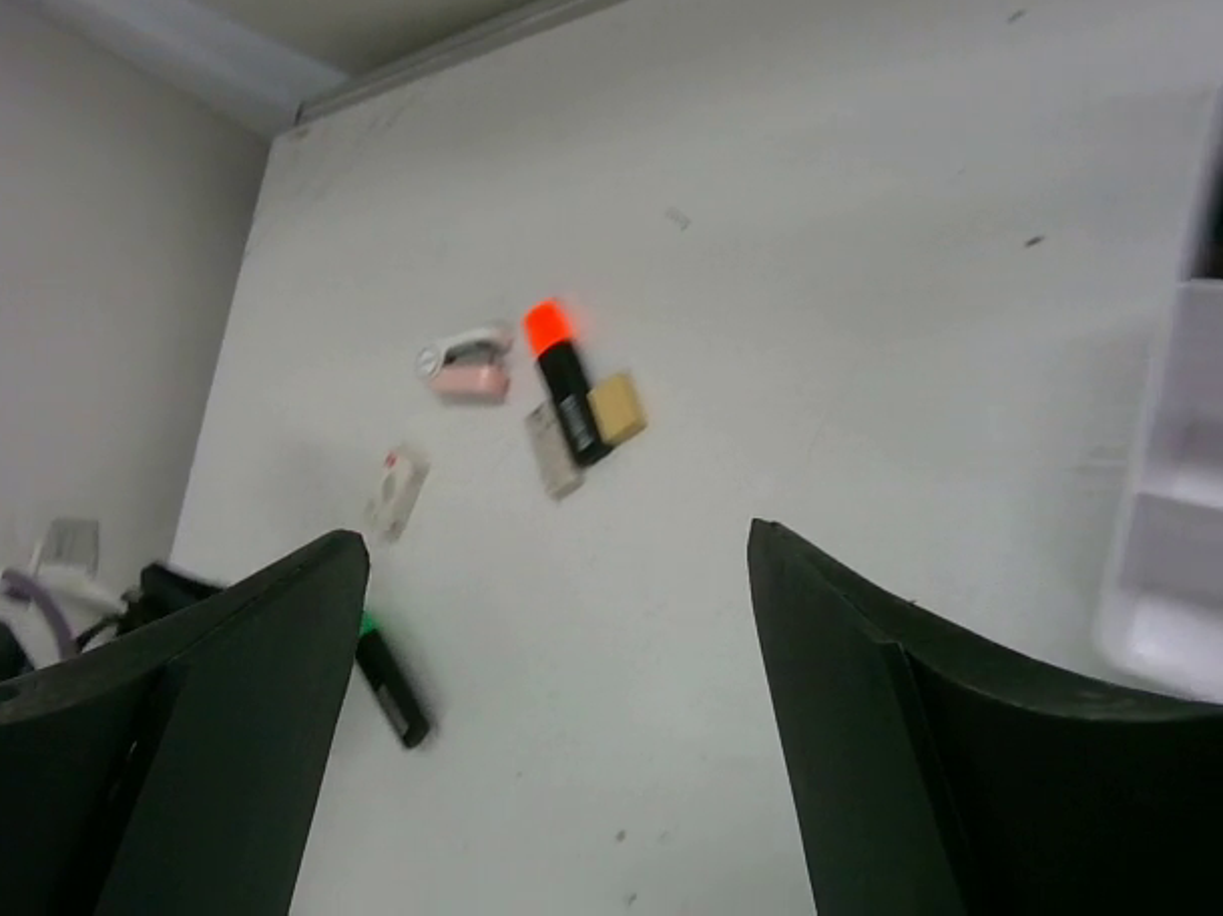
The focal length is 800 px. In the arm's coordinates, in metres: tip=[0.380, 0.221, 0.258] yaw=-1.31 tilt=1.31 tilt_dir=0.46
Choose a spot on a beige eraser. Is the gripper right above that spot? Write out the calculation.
Beige eraser: pixel (613, 402)
Spot straight below the gripper: (924, 645)
Gap right in the image ≈ -0.135 m
Gap up in the image ≈ 0.137 m
Image right, in the arm's axes = (cos(yaw), sin(yaw)) = (cos(-1.31), sin(-1.31)) = (0.258, -0.966)
Image up, in the arm's axes = (-sin(yaw), cos(yaw)) = (0.966, 0.258)
Move = gap right * image right + gap up * image up = -0.135 * (0.258, -0.966) + 0.137 * (0.966, 0.258) = (0.098, 0.166) m
Target = tip + move = (0.380, 0.221) + (0.098, 0.166) = (0.478, 0.387) m
Length of the move = sqrt(0.098^2 + 0.166^2) = 0.193 m
Lined up (within 0.02 m)? 0.193 >= 0.02, so no
